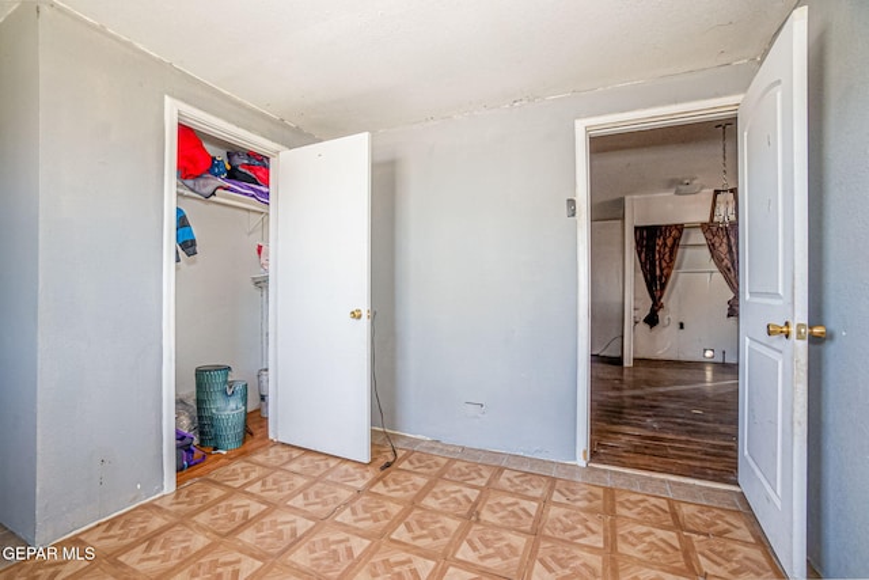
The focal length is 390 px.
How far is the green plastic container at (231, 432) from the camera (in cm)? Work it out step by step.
Opposite edges: (229, 410), (229, 451)
Actual size ≈ 27.1 cm
Apparent size = 451 - 410 = 41 px
Depth = focal length × actual size / apparent size = 390 × 27.1 / 41 = 257.8 cm
